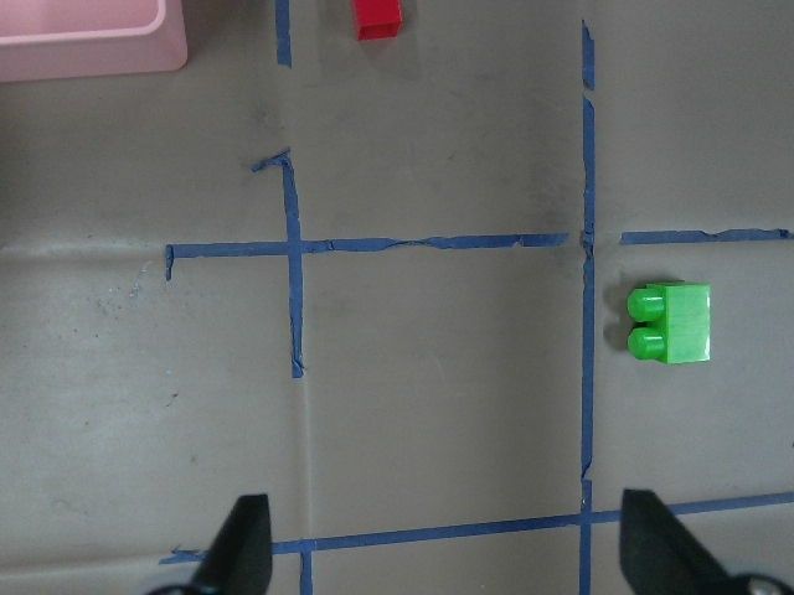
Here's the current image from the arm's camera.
Question: Suppose the camera faces due south. Is the green block @ (x=670, y=322) on the east or west side of the red block @ (x=379, y=19)?
Answer: west

Question: Name the side of the green block @ (x=670, y=322) where the red block @ (x=379, y=19) is, right or left.
Answer: left

Question: Which is nearer to bumping into the top border of the picture: the red block @ (x=379, y=19) or the green block @ (x=670, y=322)?
Answer: the red block

